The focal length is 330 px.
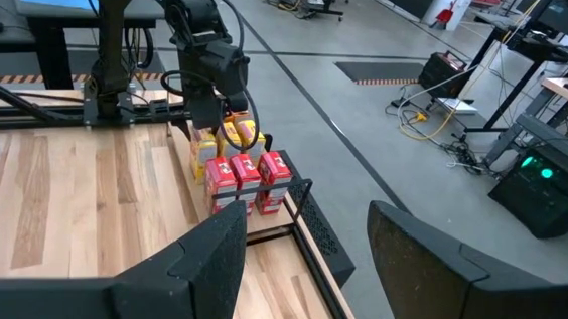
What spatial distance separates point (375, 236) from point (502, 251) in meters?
2.504

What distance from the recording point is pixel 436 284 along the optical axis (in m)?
0.069

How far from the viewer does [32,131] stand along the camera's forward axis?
801 millimetres

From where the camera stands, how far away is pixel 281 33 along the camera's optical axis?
4202 millimetres

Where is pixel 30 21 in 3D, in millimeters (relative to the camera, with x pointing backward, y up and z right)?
(-970, 421, -773)

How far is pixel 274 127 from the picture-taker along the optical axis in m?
2.592

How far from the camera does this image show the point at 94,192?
71.2 centimetres

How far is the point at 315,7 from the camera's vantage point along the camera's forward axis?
4939mm

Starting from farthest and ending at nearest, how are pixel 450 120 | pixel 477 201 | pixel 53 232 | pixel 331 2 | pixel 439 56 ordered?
pixel 331 2
pixel 439 56
pixel 450 120
pixel 477 201
pixel 53 232

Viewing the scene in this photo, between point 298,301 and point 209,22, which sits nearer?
point 209,22

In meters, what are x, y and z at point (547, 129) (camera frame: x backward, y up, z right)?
(-2.352, 0.217, 1.888)

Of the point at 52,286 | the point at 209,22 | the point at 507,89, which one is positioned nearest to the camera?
the point at 52,286

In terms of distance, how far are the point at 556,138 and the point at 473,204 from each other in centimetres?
70.9

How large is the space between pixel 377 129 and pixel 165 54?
6.884 ft

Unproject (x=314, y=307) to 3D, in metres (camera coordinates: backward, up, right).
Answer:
(-0.640, -0.291, 0.060)

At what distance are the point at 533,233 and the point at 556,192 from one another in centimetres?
33.4

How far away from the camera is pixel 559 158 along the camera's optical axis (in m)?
2.216

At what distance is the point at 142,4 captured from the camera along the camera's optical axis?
1.219m

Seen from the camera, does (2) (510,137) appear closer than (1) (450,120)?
Yes

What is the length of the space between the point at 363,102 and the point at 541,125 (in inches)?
56.32

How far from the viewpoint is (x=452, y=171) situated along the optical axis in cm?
268.6

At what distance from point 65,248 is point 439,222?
216.3 centimetres

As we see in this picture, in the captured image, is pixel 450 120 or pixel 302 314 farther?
pixel 450 120
